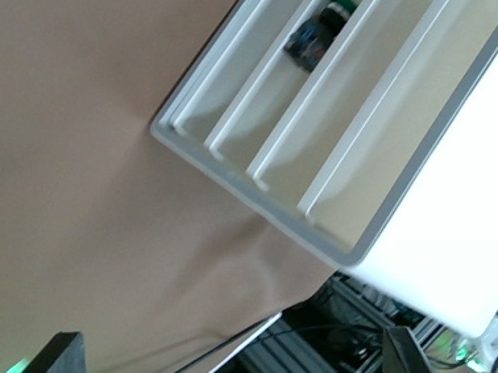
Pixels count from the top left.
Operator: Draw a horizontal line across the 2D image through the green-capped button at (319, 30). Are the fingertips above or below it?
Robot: Below
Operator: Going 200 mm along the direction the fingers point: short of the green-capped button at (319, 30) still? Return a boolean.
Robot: True
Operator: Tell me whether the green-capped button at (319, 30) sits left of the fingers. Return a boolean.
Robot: False
